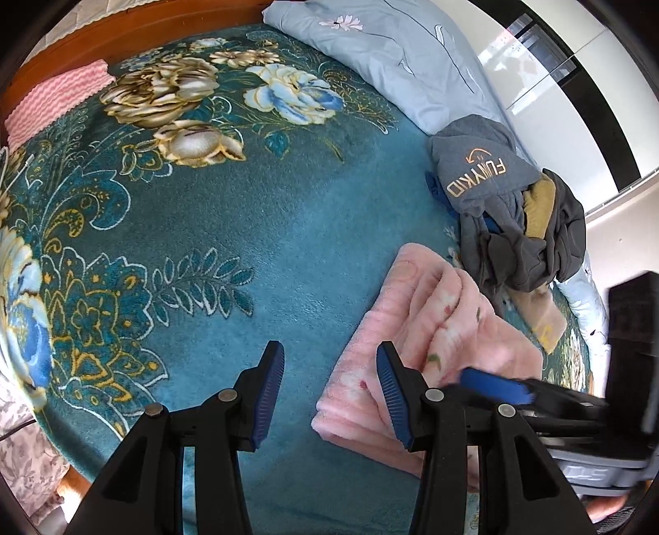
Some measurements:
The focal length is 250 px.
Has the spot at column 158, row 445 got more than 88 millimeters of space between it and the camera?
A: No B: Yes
A
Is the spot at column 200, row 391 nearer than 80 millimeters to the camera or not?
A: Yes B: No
B
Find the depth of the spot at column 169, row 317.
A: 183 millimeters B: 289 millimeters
A
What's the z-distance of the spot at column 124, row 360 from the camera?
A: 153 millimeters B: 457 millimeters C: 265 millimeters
A
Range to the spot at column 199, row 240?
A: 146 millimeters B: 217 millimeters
B
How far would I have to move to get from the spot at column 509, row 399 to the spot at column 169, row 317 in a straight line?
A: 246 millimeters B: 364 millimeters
A
